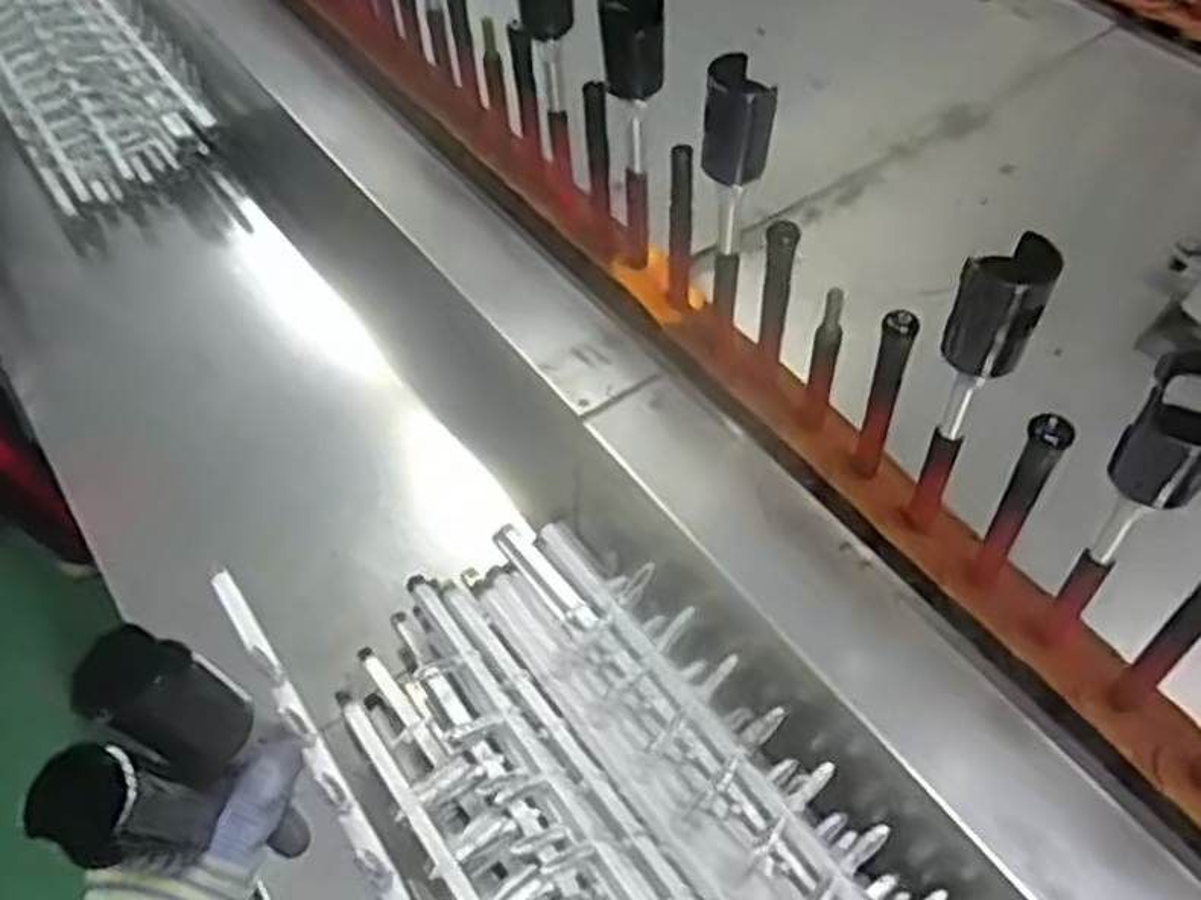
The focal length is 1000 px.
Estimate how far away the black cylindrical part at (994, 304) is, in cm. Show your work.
Edge pixels: (1031, 230), (967, 376)
True size ≈ 8.1 cm
Apparent size = √((1031 - 967)² + (376 - 230)²) = 159 px
Distance from the camera = focal length · true size / apparent size = 1000 · 8.1 / 159 = 50.9 cm
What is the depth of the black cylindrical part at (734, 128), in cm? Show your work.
Edge pixels: (743, 52), (732, 187)
True size ≈ 8.2 cm
Apparent size = √((743 - 732)² + (187 - 52)²) = 135 px
Distance from the camera = focal length · true size / apparent size = 1000 · 8.2 / 135 = 60.7 cm
